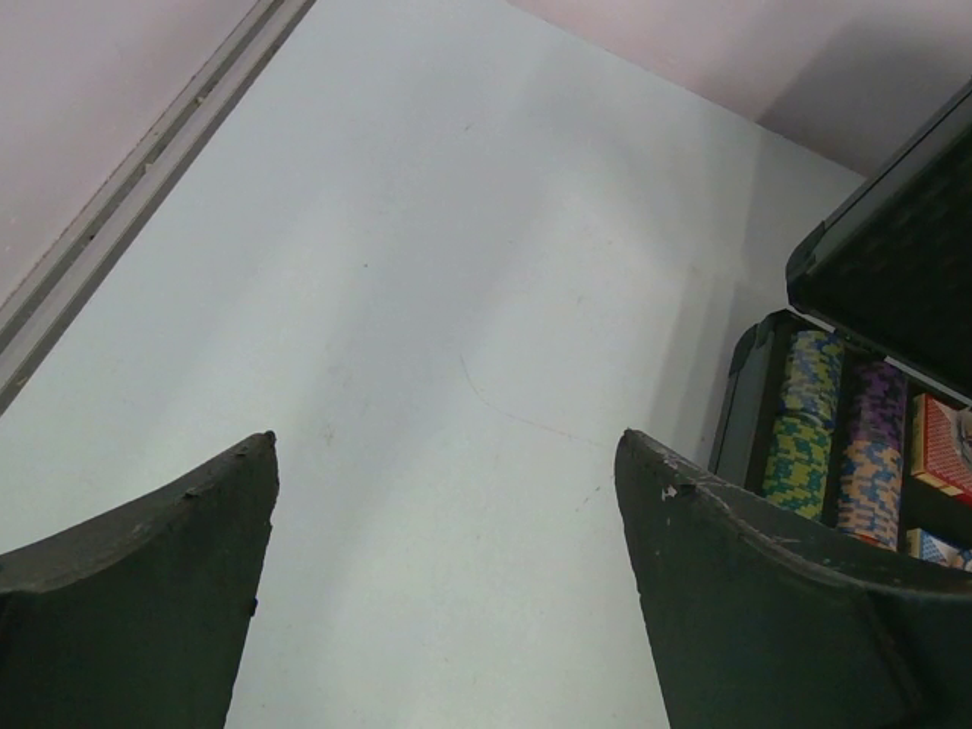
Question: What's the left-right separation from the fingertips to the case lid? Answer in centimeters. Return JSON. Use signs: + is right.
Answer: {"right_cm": 31.9}

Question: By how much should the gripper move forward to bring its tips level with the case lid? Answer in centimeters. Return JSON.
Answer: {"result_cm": 23.6}

